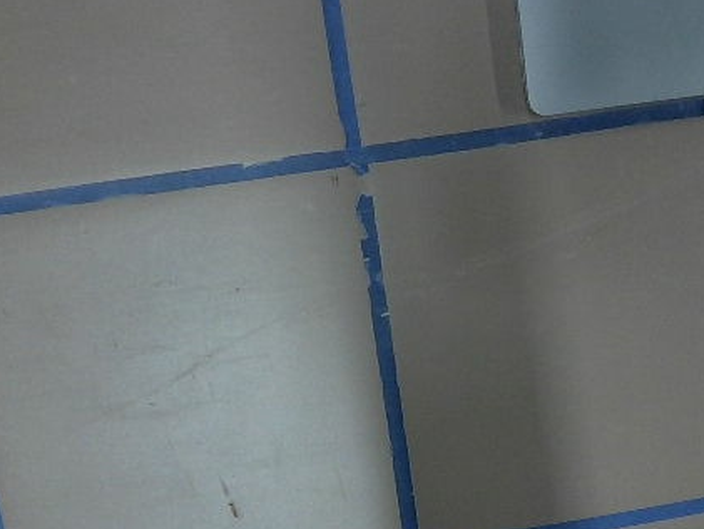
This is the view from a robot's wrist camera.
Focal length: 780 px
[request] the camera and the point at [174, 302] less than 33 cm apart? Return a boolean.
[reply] false
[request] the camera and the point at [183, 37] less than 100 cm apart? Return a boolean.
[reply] true
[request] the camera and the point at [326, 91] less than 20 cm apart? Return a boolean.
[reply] false
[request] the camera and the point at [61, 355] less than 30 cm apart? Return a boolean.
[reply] false
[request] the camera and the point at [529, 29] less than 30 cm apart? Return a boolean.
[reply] false
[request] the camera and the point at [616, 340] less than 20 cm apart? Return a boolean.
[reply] false
